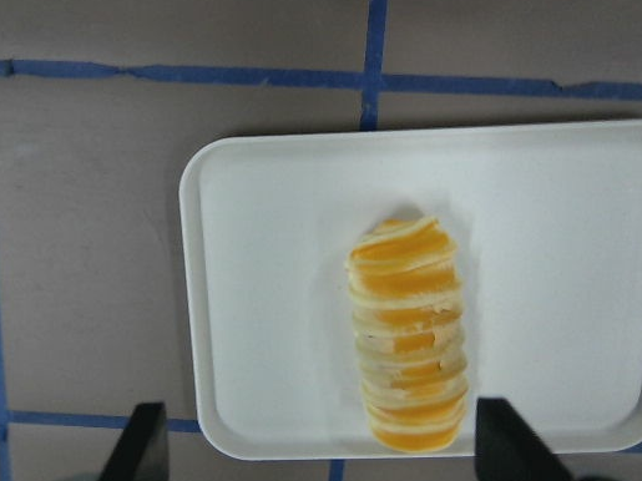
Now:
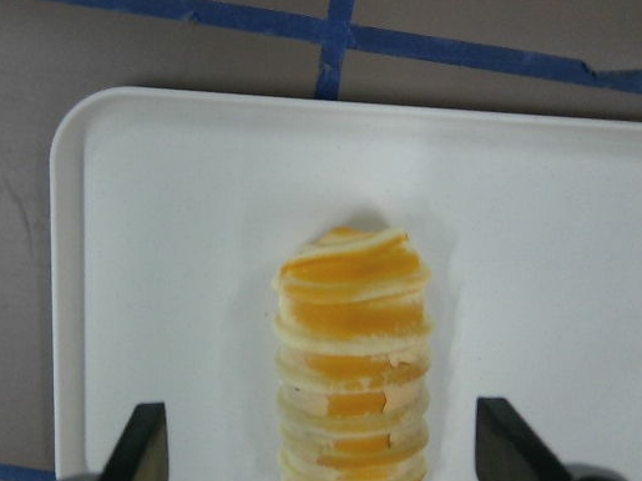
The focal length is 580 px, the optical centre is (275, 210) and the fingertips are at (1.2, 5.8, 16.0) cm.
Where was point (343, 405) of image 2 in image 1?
[405, 344]
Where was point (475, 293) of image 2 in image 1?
[491, 255]
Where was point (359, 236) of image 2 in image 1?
[404, 224]
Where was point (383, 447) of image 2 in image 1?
[436, 371]
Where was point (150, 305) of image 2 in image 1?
[254, 289]
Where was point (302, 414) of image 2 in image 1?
[376, 353]
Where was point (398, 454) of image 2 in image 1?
[446, 374]
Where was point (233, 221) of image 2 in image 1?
[309, 222]
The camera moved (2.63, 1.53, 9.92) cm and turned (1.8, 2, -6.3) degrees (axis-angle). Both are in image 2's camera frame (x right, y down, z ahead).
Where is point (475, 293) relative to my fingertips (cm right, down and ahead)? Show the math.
Same point in image 1: (491, 255)
Lens distortion: small
With the camera's turn undone = (491, 255) rotated by (-1.8, -2, 6.3) degrees = (462, 295)
Shift in x = 462 − 475 = -13 px
Pixels from centre = 462 − 275 = 187 px
Depth = (focal length × move right − pixels from centre × move ahead) / shift = (580 × 2.63 − 187 × 9.92) / (-13) = (1525.4 − 1855.04) / (-13) = -329.64 / (-13) = 25.4 cm
Right of the camera = (x − centre x) × depth / focal length = (475 − 275) × 25.4 / 580 = 8.8 cm
Down from the camera = (y − centre y) × depth / focal length = (293 − 210) × 25.4 / 580 = 3.6 cm
From the fingertips = (right, down, depth) − fingertips = (8.8, 3.6, 25.4) − (1.2, 5.8, 16.0) = (7.6, -2.2, 9.4) cm
Would the fingertips close on that exact spot? no
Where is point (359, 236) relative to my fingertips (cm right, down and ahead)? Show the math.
Same point in image 1: (404, 224)
Lens distortion: small
With the camera's turn undone = (404, 224) rotated by (-1.8, -2, 6.3) degrees = (380, 255)
Shift in x = 380 − 359 = 21 px
Pixels from centre = 380 − 275 = 105 px
Depth = (focal length × move right − pixels from centre × move ahead) / shift = (580 × 2.63 − 105 × 9.92) / 21 = (1525.4 − 1041.6) / 21 = 483.8 / 21 = 23.0 cm
Right of the camera = (x − centre x) × depth / focal length = (359 − 275) × 23.0 / 580 = 3.3 cm
Down from the camera = (y − centre y) × depth / focal length = (236 − 210) × 23.0 / 580 = 1.0 cm
From the fingertips = (right, down, depth) − fingertips = (3.3, 1.0, 23.0) − (1.2, 5.8, 16.0) = (2.1, -4.8, 7.0) cm
Would the fingertips close on that exact spot? no
